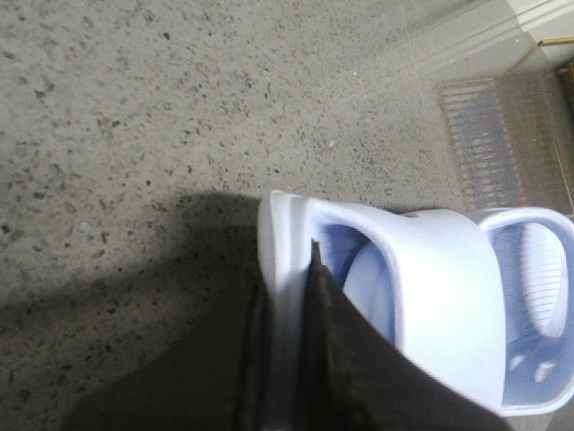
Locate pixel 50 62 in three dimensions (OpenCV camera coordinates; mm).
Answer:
(-71, -40, 132)

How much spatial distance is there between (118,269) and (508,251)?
23.1 cm

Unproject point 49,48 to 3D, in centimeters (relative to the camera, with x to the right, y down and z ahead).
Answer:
(-7.1, -4.4, 13.3)

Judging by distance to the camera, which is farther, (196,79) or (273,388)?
(196,79)

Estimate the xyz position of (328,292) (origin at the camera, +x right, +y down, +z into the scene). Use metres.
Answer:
(0.010, 0.023, 0.103)

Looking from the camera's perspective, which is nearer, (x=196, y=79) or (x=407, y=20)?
(x=196, y=79)

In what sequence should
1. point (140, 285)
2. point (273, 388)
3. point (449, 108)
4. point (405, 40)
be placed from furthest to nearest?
1. point (449, 108)
2. point (405, 40)
3. point (140, 285)
4. point (273, 388)

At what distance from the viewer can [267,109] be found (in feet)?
0.68

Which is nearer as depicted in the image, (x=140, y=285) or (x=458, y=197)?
(x=140, y=285)

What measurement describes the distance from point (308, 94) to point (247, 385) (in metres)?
0.18

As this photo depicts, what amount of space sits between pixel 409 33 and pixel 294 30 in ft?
0.60

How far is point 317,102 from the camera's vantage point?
24.2cm

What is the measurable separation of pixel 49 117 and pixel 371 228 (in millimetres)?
109

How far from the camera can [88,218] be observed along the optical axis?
0.13 metres

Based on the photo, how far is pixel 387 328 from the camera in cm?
16.2

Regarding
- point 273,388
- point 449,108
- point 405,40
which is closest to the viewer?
point 273,388

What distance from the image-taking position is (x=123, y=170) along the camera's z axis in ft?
0.47

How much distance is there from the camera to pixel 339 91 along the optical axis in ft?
0.87

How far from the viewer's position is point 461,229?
20.3cm

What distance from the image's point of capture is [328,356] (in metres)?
0.07

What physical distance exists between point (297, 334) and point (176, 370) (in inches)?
2.03

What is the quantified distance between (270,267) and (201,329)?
0.127ft

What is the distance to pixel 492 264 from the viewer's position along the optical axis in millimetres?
202
